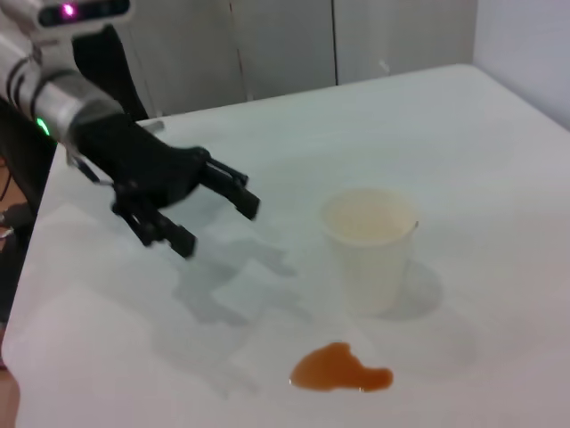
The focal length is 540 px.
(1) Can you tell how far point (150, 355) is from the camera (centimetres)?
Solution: That's 42.3 cm.
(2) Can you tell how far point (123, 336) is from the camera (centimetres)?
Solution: That's 44.1 cm.
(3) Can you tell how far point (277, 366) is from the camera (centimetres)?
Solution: That's 40.5 cm.
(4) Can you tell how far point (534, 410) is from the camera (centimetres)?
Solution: That's 36.0 cm.
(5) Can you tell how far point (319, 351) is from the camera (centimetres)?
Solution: That's 41.2 cm.
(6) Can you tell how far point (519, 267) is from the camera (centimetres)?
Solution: That's 46.9 cm.
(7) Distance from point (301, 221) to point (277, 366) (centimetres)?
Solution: Around 17.8 cm, point to point.
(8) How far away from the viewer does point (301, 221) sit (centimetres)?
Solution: Somewhere near 54.5 cm.
